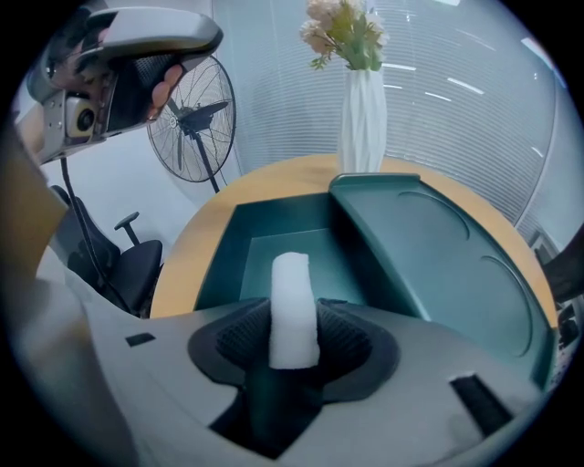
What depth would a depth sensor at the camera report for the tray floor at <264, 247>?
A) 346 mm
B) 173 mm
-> B
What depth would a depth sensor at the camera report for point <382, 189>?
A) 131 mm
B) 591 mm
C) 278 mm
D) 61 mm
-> A
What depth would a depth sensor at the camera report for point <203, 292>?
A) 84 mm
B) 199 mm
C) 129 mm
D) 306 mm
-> A
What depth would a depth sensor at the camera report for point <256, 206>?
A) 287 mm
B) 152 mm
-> B
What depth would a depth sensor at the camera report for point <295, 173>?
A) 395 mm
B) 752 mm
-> A
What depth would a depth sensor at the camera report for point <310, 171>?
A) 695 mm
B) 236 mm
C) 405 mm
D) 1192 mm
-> C
